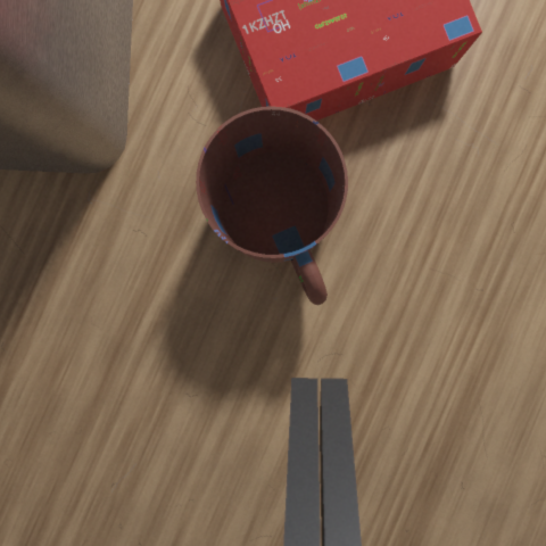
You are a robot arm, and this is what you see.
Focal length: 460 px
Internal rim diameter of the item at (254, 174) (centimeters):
7.0 centimeters
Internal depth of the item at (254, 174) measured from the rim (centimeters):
7.3 centimeters
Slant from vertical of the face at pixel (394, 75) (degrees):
0 degrees
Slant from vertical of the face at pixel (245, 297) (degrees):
90 degrees
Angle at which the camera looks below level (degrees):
89 degrees
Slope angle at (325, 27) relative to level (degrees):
0 degrees
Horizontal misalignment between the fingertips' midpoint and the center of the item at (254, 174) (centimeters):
7.8 centimeters
